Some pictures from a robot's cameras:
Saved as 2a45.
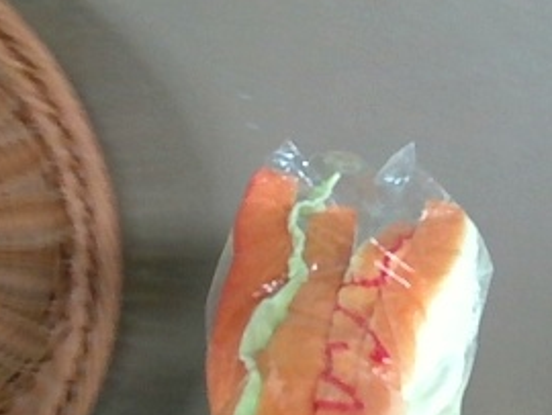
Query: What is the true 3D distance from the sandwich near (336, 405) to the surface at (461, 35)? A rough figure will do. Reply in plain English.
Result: Between the sandwich near (336, 405) and the surface at (461, 35), the distance is 11 in.
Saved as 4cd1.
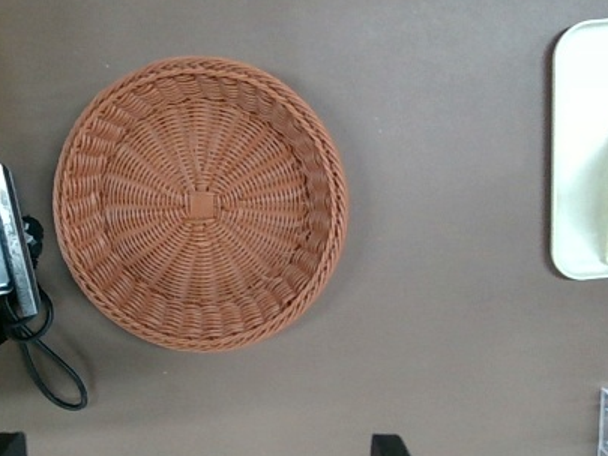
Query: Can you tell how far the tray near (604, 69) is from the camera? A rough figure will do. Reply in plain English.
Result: The range from the camera to the tray near (604, 69) is 25 in.
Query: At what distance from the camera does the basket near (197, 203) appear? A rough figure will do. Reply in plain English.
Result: The distance from the camera to the basket near (197, 203) is 24 in.
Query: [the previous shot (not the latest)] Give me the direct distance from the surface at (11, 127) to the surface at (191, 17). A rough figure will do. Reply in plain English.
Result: distance from the surface at (11, 127) to the surface at (191, 17) is roughly 4 in
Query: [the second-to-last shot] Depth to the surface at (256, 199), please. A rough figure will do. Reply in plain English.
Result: In camera coordinates, the surface at (256, 199) has a depth of 7 in.
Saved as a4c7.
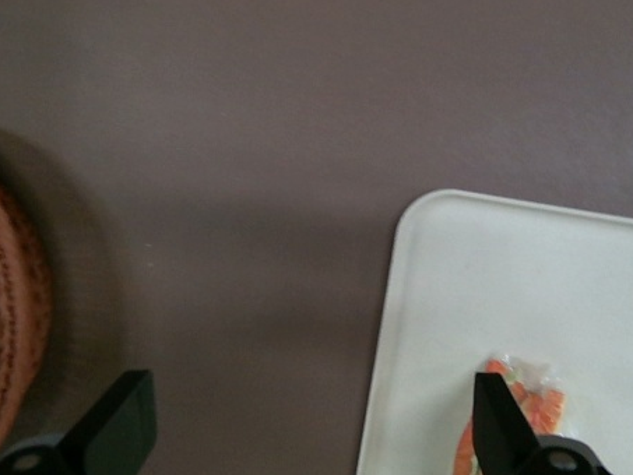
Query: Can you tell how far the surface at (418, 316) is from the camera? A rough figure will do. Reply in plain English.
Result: Measured from the camera, the surface at (418, 316) is 14 in away.
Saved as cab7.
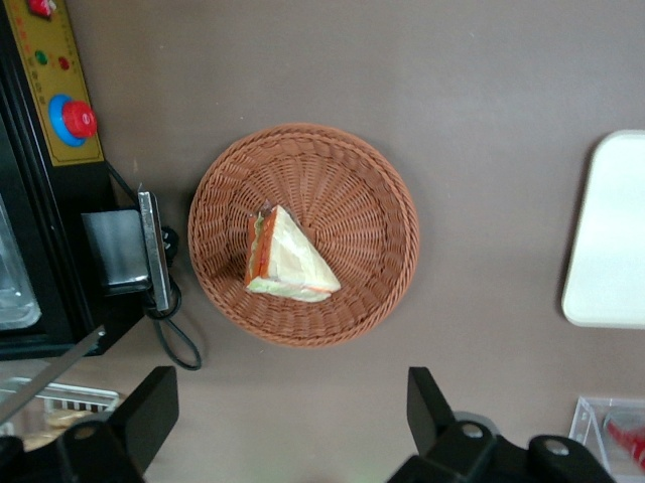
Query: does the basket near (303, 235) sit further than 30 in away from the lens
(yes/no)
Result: no
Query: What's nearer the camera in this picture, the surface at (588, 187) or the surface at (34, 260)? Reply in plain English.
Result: Of the surface at (34, 260) and the surface at (588, 187), the one nearer the lens is the surface at (34, 260).
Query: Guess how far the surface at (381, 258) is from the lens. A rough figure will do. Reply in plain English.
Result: The distance between the camera and the surface at (381, 258) comes out to 21 in.
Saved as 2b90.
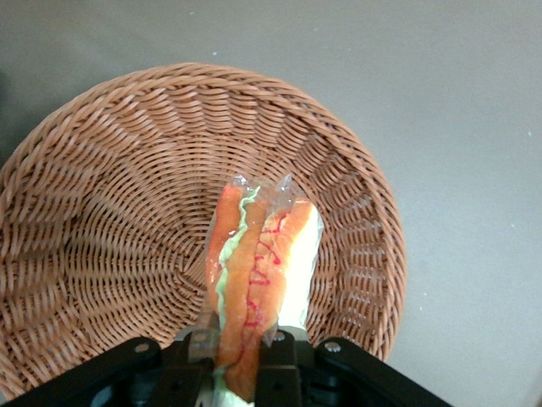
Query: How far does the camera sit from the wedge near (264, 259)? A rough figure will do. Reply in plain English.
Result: The wedge near (264, 259) is at a depth of 5 in.
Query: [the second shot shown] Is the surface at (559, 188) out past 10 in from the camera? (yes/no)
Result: yes
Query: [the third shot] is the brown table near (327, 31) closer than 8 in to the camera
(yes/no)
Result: no
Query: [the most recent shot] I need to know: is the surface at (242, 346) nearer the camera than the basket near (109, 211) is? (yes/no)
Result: yes
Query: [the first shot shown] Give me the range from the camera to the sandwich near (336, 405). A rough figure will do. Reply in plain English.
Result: The estimated depth of the sandwich near (336, 405) from the camera is 5 in.
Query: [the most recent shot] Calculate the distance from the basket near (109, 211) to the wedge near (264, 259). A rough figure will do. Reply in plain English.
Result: The 3D distance between the basket near (109, 211) and the wedge near (264, 259) comes to 7 in.
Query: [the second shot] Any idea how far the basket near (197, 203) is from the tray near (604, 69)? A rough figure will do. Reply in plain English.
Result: The tray near (604, 69) lies at a distance from the basket near (197, 203) of about 17 in.
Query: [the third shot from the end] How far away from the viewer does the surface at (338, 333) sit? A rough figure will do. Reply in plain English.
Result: The camera sees the surface at (338, 333) at a depth of 15 in.
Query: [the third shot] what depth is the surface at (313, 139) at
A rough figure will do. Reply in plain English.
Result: The surface at (313, 139) sits 14 in from the camera.
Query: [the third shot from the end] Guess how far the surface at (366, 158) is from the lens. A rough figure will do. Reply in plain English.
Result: The distance between the lens and the surface at (366, 158) is 14 in.
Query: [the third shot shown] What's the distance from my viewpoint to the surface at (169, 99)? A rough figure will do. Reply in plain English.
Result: The distance between the camera and the surface at (169, 99) comes out to 15 in.
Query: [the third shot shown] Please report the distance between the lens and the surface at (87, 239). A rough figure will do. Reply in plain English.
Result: The estimated depth of the surface at (87, 239) from the camera is 16 in.
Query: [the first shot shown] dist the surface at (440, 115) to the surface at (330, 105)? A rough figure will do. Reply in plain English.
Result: The segment joining the surface at (440, 115) and the surface at (330, 105) has a length of 2 in.
